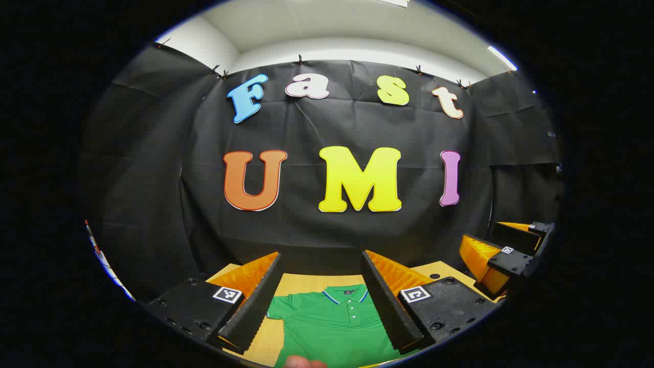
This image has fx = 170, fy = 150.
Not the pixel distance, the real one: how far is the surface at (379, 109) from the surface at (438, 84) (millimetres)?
about 609mm

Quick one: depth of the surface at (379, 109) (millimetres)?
about 693mm

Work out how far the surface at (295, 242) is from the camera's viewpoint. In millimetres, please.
about 655mm

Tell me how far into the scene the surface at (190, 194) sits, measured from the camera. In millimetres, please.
about 576mm

